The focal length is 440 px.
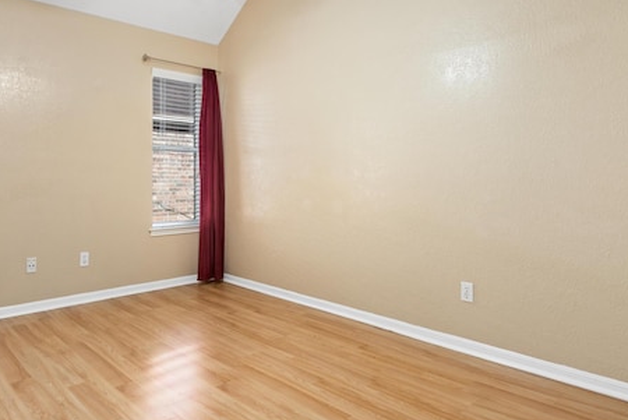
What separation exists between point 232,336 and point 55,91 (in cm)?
257

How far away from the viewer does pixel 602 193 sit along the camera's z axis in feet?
8.52

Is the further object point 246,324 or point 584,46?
point 246,324

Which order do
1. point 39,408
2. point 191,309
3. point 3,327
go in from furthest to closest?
point 191,309 > point 3,327 > point 39,408

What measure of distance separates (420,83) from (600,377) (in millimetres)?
2078

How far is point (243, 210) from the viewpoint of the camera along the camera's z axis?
462 cm

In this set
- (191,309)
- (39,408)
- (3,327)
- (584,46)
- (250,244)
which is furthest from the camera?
(250,244)

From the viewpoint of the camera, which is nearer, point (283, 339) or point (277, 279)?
point (283, 339)

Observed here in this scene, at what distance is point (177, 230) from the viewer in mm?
4522

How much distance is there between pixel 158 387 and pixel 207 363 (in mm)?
394

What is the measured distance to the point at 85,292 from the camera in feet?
12.6

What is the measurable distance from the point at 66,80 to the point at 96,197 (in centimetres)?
107

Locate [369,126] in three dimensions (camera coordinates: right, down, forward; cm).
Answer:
(42, -67, 354)

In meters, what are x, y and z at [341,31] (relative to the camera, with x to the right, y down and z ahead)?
(0.21, -1.48, 3.66)

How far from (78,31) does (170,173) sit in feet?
5.20

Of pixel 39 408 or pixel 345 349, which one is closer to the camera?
pixel 39 408

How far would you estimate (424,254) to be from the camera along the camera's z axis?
3.27 m

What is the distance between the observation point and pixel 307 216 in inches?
159

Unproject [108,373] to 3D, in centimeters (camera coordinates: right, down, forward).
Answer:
(-121, 96, 249)

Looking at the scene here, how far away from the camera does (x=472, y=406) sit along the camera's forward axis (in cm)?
237

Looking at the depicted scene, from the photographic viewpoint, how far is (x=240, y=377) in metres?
2.55

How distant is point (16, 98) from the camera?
10.9ft

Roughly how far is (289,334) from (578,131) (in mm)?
2244
